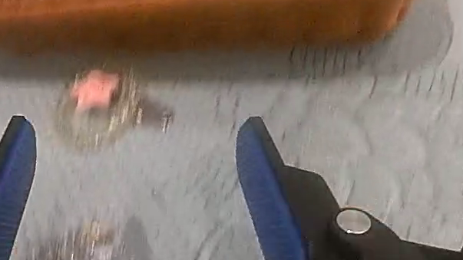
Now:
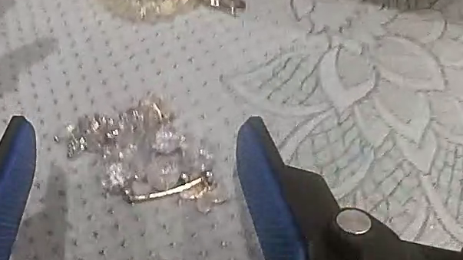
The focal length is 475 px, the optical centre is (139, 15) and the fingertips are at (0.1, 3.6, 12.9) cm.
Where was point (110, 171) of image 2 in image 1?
out of view
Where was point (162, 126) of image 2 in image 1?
[102, 243]
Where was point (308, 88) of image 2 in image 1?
[229, 186]
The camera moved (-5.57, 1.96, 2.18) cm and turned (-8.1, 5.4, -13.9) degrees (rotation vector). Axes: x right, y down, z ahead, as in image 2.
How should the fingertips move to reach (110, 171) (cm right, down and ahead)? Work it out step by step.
Match in image 1: out of view, so can't triangulate
Depth ≈ 14.5 cm
Right of the camera ≈ -0.9 cm
Down from the camera ≈ 5.0 cm
From the fingertips = (right, down, depth) - fingertips = (-0.9, 5.0, 14.5) - (0.1, 3.6, 12.9) = (-1.0, 1.4, 1.6) cm
Between the fingers? maybe
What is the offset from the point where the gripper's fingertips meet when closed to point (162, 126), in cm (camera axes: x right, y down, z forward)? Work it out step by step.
Match in image 1: (102, 243)
Lens distortion: large, but it mostly cancels out here
Corrected for the turn = (102, 243) rotated by (8.1, -5.4, 13.9) degrees = (16, 149)
Shift in x = 16 - 162 = -146 px
Pixels from centre = 16 - 139 = -123 px
Depth = (focal length · move right - pixels from centre · move ahead) / shift = (475 · (-5.57) - (-123) · 2.18) / (-146) = (-2645.75 - (-268.14)) / (-146) = -2377.61 / (-146) = 16.3 cm
Right of the camera = (x - centre x) · depth / focal length = (162 - 139) · 16.3 / 475 = 0.8 cm
Down from the camera = (y - centre y) · depth / focal length = (126 - 15) · 16.3 / 475 = 3.8 cm
From the fingertips = (right, down, depth) - fingertips = (0.8, 3.8, 16.3) - (0.1, 3.6, 12.9) = (0.7, 0.2, 3.4) cm
Between the fingers? no
